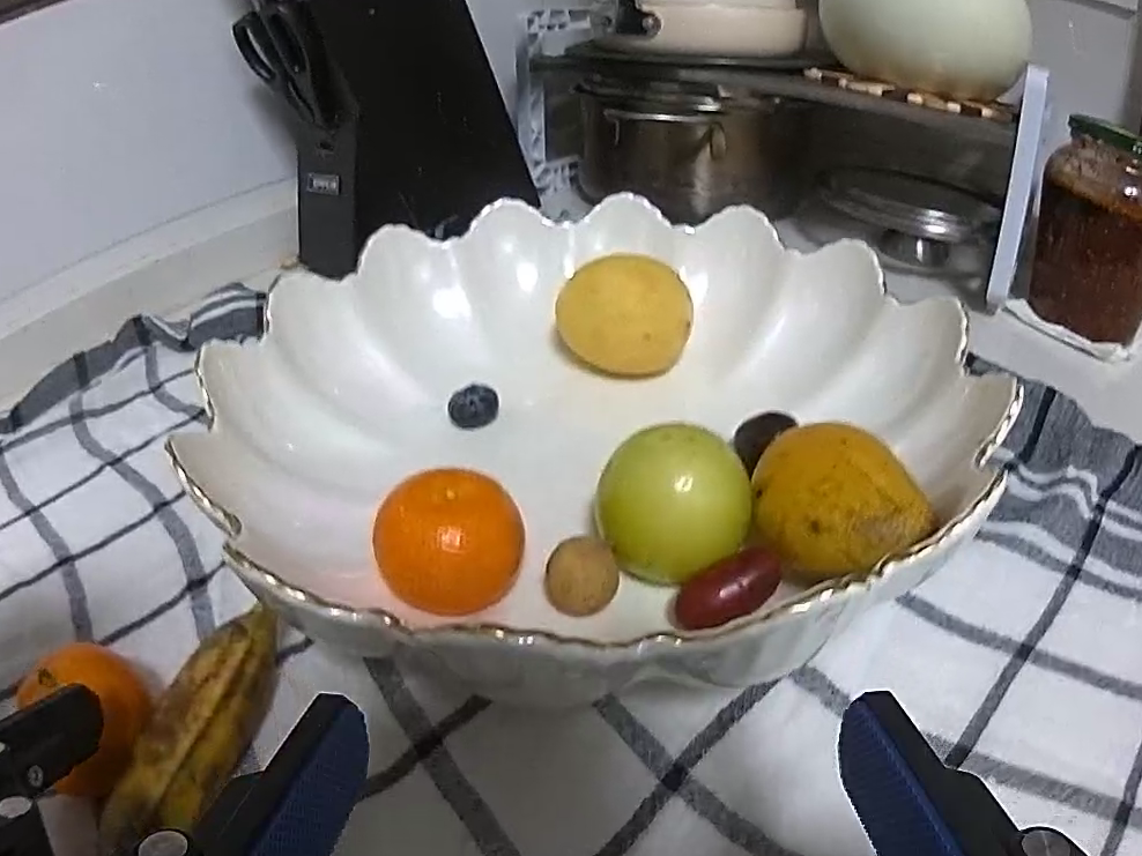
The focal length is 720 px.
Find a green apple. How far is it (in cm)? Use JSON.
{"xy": [672, 490], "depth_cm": 20.4}
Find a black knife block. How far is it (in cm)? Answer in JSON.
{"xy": [421, 151], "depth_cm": 41.7}
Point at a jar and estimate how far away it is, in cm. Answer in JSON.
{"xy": [1109, 230], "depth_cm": 33.7}
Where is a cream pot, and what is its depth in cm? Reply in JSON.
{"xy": [922, 6], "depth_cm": 34.3}
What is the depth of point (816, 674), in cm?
20.6
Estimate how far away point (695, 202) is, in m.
0.51
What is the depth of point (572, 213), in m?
0.55
